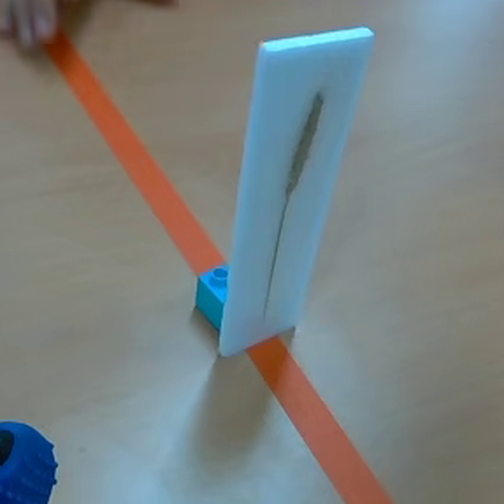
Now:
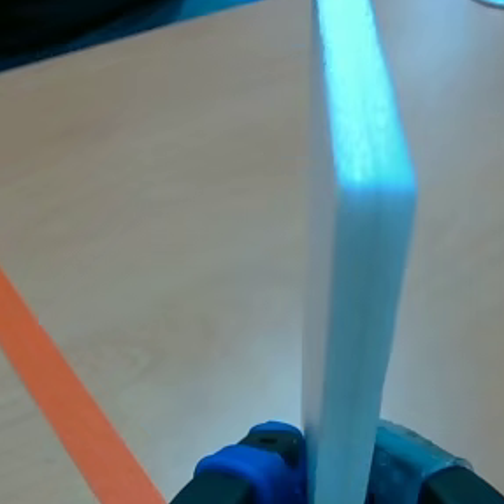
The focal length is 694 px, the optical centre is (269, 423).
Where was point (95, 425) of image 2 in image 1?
[169, 195]
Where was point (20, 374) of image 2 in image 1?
[117, 156]
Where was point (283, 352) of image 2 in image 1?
hidden
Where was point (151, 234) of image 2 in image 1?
[213, 88]
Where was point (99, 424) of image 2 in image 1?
[172, 195]
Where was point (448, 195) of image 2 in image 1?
[429, 108]
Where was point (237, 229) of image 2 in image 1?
hidden
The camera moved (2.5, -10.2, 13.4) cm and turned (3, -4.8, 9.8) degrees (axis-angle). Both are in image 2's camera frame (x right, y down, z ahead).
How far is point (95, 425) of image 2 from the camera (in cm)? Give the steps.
In image 1: (169, 195)
Lens distortion: small
Corrected for the turn = (169, 195) rotated by (-3, 4.8, -9.8) degrees = (195, 251)
Disparity in y = 251 - 425 = -174 px
Pixels from centre = 251 - 423 = -172 px
Depth = (focal length * move down - pixels from centre * move ahead) / disparity = (694 * (-10.2) - (-172) * 13.4) / (-174) = (-7078.8 - (-2304.8)) / (-174) = -4774 / (-174) = 27.4 cm
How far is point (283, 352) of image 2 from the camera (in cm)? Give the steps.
In image 1: hidden, so can't triangulate
Depth by eye ≈ 29.4 cm
